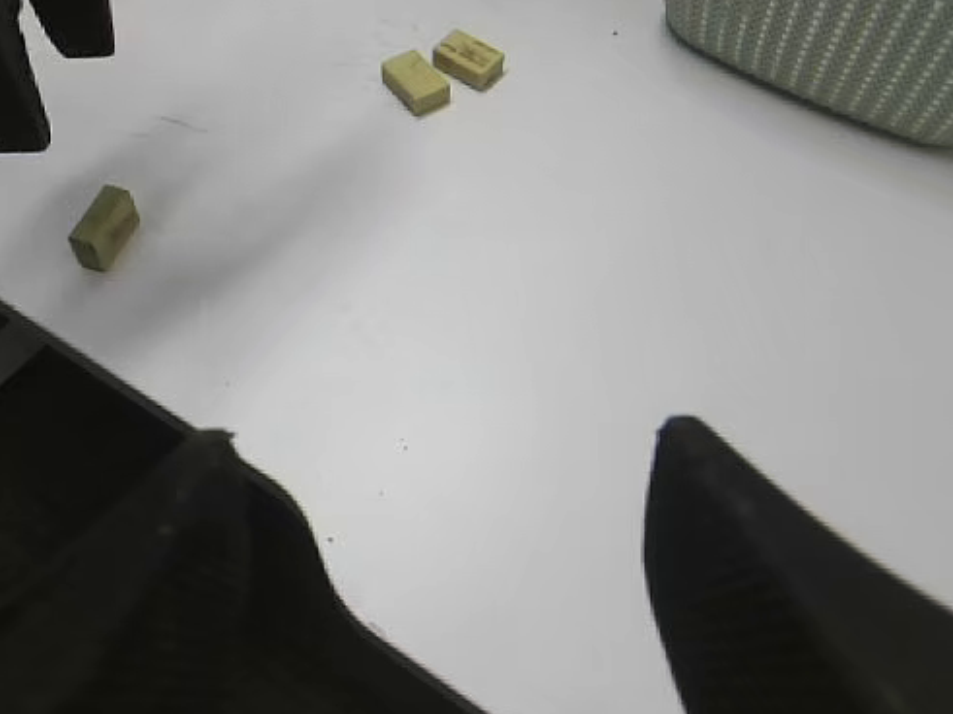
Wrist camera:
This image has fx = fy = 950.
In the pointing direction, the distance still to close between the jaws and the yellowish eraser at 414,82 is 37 centimetres.
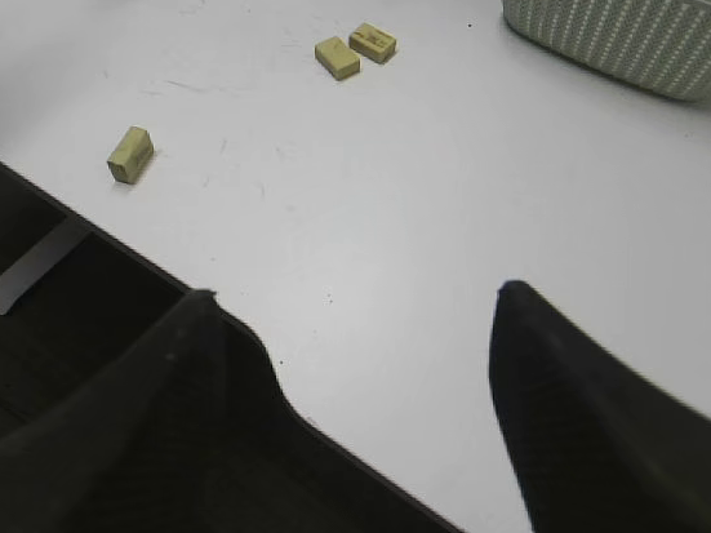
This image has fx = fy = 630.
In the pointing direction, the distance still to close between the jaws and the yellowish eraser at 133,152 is 29 centimetres.
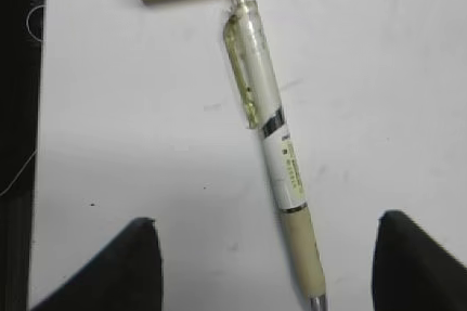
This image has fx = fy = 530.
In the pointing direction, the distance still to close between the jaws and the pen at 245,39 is 10 centimetres.
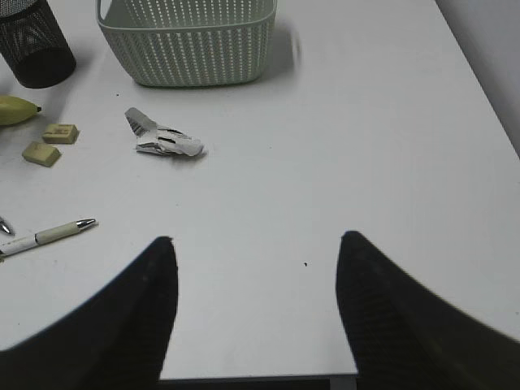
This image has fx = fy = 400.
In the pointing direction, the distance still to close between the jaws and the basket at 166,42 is 37 centimetres.
